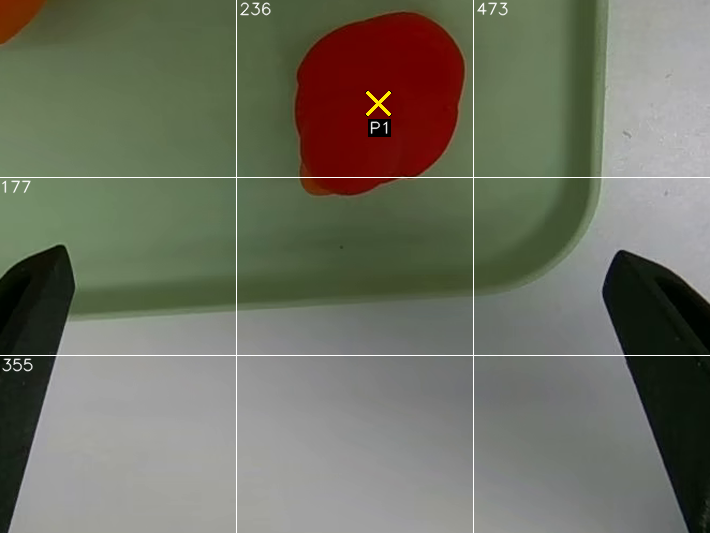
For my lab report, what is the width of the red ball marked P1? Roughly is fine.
4 cm.
